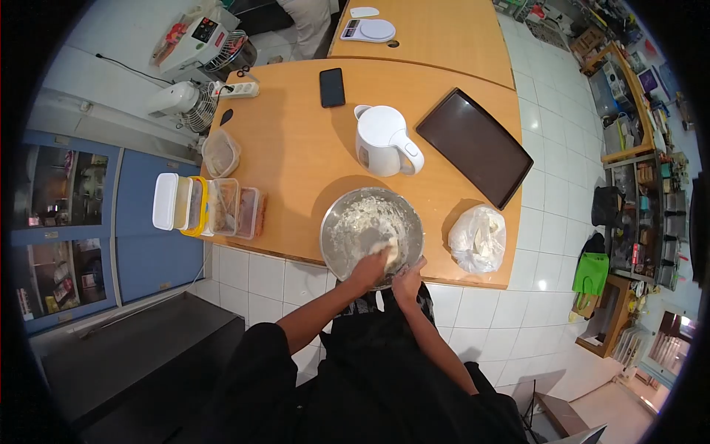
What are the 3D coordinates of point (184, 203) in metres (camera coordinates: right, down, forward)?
(-0.498, -0.076, 0.504)

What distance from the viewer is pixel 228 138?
0.661 metres

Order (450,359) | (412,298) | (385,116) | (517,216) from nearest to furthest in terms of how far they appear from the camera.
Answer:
(450,359)
(385,116)
(412,298)
(517,216)

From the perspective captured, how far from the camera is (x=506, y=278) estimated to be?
2.101 feet

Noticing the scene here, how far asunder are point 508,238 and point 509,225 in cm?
4.2

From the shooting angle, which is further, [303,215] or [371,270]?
[303,215]

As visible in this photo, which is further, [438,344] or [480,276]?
[480,276]

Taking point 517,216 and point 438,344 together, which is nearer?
point 438,344

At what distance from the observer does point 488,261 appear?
0.581 m

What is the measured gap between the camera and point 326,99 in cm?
65.4

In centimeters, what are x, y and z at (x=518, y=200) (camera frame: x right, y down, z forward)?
(51.4, -9.8, 60.1)

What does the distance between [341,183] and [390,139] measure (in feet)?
0.886

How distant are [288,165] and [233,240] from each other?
1.067 ft

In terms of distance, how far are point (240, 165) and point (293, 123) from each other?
244mm

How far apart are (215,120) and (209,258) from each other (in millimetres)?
1144

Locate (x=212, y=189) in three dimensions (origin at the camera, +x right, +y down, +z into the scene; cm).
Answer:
(-45.9, -12.6, 59.5)

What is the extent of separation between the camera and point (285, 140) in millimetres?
684

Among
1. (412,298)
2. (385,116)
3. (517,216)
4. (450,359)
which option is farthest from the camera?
(517,216)

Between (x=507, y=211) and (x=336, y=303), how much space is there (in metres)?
0.575

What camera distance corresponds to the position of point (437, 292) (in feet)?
4.536

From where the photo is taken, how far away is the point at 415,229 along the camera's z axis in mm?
594

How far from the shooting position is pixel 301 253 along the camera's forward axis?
0.693 meters

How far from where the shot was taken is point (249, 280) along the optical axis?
1506mm
